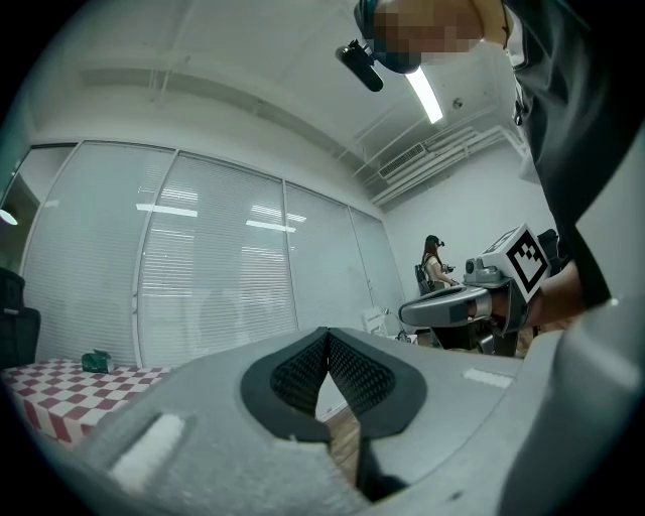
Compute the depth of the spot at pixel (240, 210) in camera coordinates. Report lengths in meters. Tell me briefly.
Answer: Depth: 1.16 meters.
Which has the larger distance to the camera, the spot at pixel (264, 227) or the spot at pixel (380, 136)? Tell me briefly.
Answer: The spot at pixel (380, 136) is the farther one.
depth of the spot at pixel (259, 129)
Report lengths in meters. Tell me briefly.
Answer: I'd say 1.63 meters.
